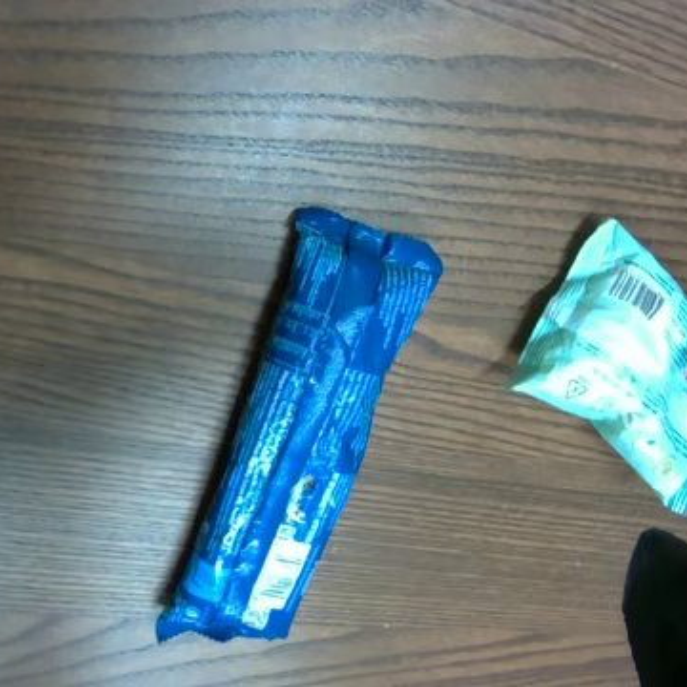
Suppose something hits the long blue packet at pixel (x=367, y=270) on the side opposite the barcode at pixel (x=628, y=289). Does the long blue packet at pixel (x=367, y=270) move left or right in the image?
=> Right.
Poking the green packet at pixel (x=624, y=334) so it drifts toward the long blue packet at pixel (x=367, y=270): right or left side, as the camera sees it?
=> Right.
